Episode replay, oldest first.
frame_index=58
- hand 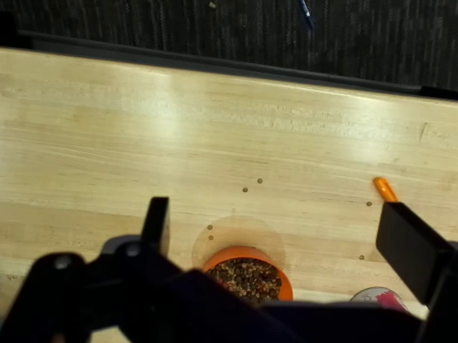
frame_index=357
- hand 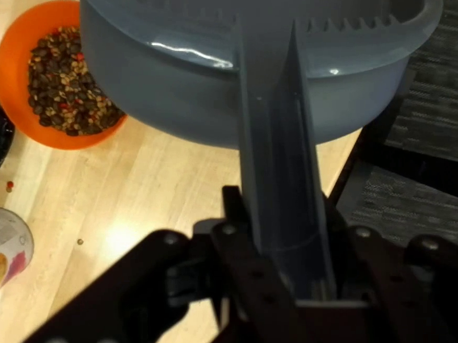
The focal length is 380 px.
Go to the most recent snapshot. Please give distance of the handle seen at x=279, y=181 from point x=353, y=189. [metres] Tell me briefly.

Straight line: 1.295 meters.

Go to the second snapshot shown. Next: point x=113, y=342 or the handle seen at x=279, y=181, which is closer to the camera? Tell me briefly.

Should be point x=113, y=342.

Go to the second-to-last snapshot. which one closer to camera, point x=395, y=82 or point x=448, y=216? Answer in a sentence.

Point x=448, y=216 is nearer the lens.

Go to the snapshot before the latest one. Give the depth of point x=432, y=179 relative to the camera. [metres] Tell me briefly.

About 0.477 meters from the camera.

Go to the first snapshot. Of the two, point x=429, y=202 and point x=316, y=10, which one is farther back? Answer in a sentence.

Point x=316, y=10 is farther.

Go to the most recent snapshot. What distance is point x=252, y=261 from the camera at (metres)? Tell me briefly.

0.102 meters from the camera.

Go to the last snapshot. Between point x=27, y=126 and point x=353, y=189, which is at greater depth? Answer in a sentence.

Point x=353, y=189 is farther.

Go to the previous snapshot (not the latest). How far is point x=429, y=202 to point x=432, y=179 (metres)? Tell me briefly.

~0.029 meters

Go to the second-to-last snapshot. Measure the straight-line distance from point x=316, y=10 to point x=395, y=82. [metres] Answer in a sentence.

I get 0.387 meters.

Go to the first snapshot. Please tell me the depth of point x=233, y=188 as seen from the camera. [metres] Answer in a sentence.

Point x=233, y=188 sits about 0.479 meters away.

